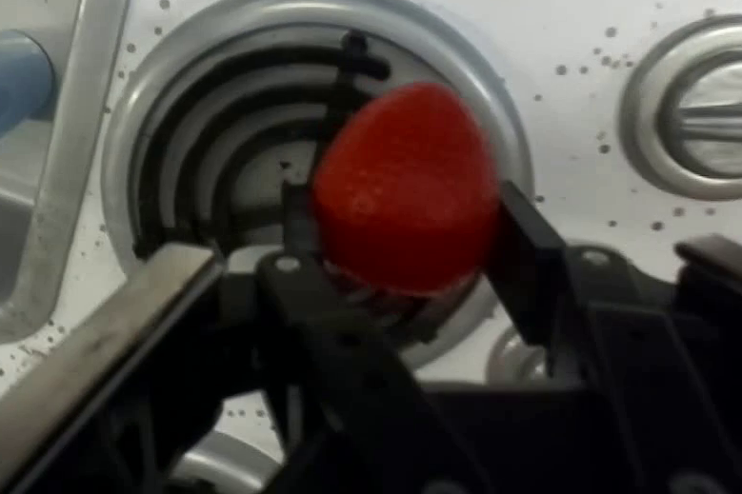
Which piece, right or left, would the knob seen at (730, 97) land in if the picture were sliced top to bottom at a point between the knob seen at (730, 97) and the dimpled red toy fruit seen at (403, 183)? right
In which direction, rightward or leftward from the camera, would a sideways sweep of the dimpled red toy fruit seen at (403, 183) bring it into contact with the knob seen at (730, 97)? rightward
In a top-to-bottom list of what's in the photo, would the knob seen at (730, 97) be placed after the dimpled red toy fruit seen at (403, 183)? no
